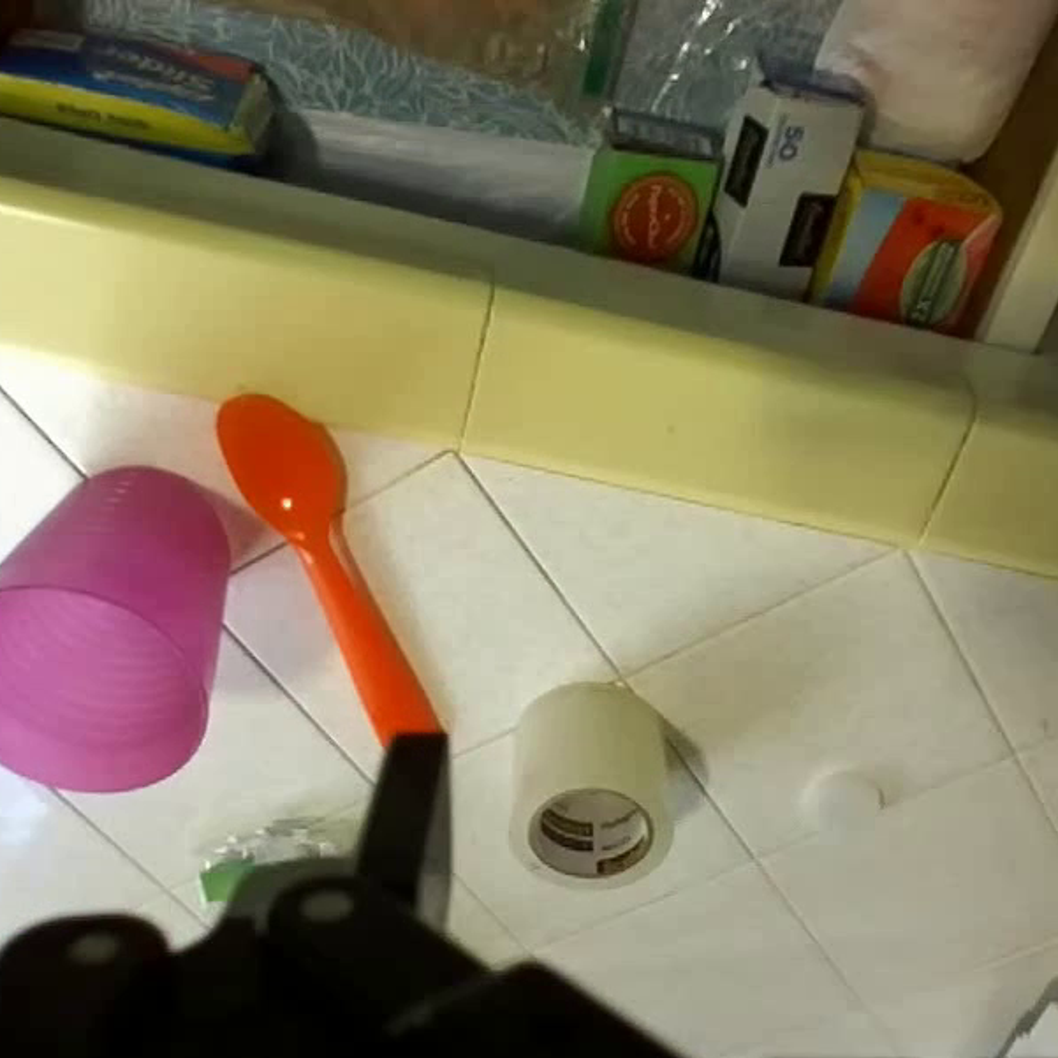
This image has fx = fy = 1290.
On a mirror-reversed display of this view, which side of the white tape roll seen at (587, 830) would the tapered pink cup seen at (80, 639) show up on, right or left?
Right
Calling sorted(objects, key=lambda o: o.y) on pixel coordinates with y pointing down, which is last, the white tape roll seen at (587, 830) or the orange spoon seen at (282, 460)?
The white tape roll
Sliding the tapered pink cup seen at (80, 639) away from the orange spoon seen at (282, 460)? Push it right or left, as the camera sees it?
Left
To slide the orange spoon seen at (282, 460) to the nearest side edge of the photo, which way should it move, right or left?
Left
